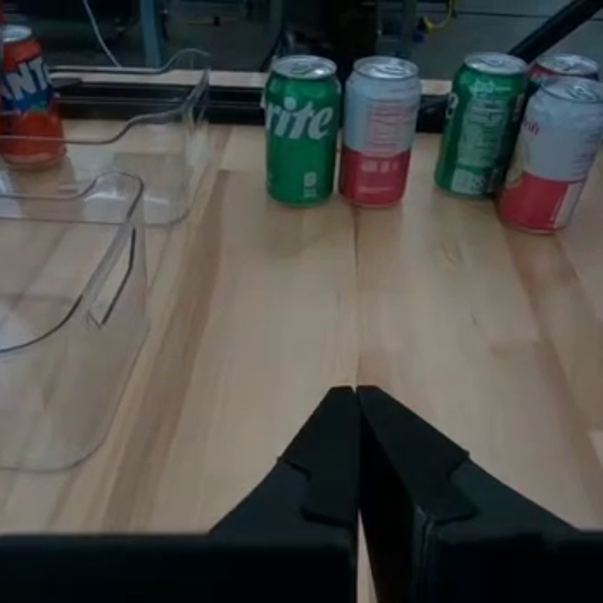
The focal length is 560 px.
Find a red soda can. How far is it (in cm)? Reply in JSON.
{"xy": [28, 102], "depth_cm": 52.6}
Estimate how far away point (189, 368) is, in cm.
37.5
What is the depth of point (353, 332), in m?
0.408
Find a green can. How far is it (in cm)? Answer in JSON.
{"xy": [301, 101], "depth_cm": 46.4}
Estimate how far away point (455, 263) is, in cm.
47.4
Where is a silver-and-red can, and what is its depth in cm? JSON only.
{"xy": [382, 85], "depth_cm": 45.6}
